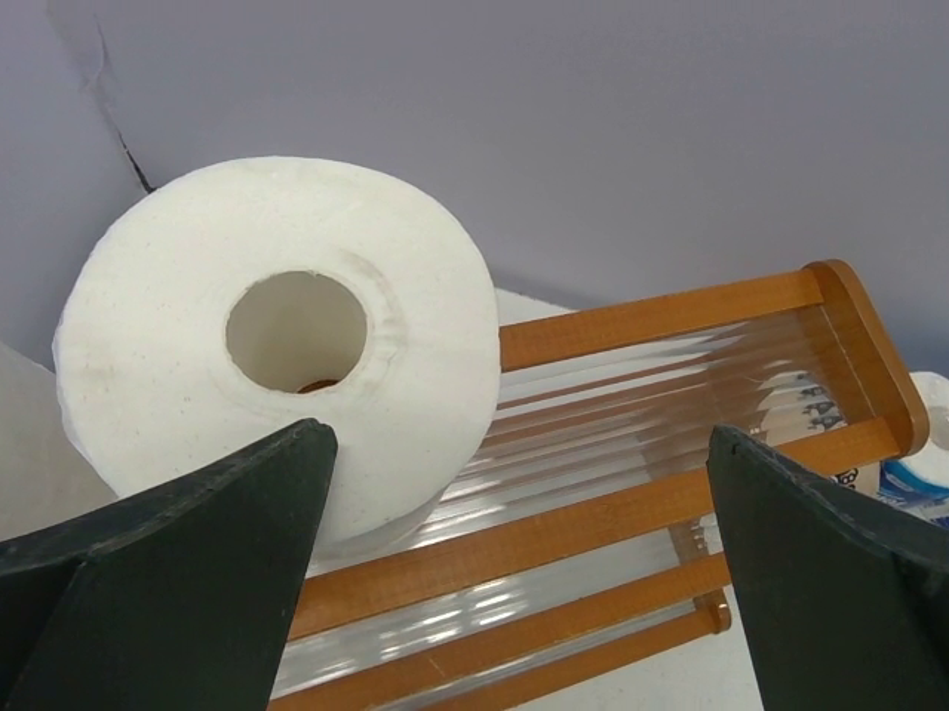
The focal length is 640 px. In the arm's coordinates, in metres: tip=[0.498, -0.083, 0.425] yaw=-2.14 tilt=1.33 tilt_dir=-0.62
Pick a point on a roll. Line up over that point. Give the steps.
Roll: at (279, 356)
Spot straight below the gripper: (462, 530)
Error right in the picture ~ -0.064 m
Error up in the picture ~ 0.033 m
Picture right, in the arm's axes = (cos(yaw), sin(yaw)) = (cos(-2.14), sin(-2.14)) = (-0.539, -0.842)
Picture up, in the arm's axes = (-sin(yaw), cos(yaw)) = (0.842, -0.539)
Move = error right * picture right + error up * picture up = -0.064 * (-0.539, -0.842) + 0.033 * (0.842, -0.539) = (0.062, 0.036) m
Target = tip + move = (0.498, -0.083) + (0.062, 0.036) = (0.560, -0.047) m
Length of the move = sqrt(0.062**2 + 0.036**2) = 0.072 m
Lined up already (within 0.02 m)? 0.072 >= 0.02, so no
